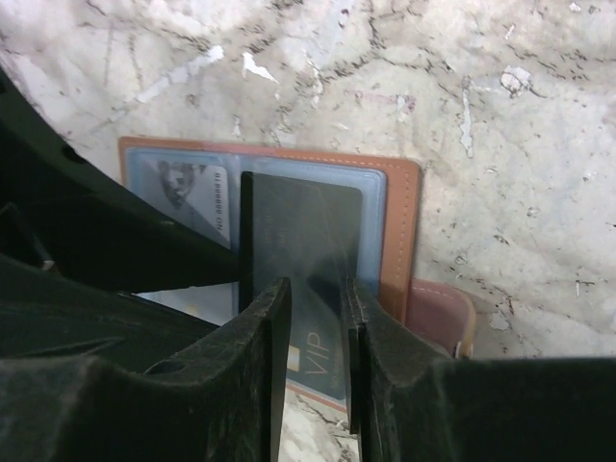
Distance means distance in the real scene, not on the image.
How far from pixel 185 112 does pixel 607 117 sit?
0.540 ft

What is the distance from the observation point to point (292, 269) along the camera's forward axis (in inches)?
6.53

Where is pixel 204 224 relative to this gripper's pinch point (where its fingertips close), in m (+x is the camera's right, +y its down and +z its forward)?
(-0.049, -0.022, 0.039)

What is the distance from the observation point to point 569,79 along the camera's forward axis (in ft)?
0.35

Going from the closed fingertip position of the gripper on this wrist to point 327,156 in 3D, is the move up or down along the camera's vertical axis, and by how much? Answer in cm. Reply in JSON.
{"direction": "up", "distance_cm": 4.7}

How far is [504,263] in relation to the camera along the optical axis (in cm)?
12.5

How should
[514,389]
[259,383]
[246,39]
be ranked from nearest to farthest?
[514,389] → [259,383] → [246,39]

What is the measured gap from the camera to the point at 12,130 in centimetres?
14.5

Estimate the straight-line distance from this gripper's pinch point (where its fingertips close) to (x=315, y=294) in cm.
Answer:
1.4

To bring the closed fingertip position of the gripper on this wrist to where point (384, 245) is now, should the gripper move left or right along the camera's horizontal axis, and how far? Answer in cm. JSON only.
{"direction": "right", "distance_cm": 2.3}

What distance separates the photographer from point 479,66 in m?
0.12

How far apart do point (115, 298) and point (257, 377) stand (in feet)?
0.24

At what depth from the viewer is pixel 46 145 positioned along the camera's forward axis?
0.15 m

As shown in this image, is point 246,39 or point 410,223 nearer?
point 410,223

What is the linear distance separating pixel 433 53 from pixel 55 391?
128 millimetres

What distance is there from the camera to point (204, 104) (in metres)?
0.19

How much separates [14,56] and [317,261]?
25.5 centimetres

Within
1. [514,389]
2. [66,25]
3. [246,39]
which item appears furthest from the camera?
[66,25]

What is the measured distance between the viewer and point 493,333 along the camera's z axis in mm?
131

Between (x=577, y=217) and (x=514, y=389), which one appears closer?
(x=514, y=389)

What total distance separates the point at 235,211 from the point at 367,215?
60 mm

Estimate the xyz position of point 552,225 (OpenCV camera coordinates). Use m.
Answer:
(0.071, -0.002, 0.115)

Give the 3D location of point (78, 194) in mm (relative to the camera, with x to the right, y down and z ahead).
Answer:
(-83, -13, 157)

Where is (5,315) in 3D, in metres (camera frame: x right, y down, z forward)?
(-0.089, 0.025, 0.128)

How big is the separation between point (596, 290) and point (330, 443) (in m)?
0.13

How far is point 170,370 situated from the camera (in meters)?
0.07

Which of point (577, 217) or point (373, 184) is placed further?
point (373, 184)
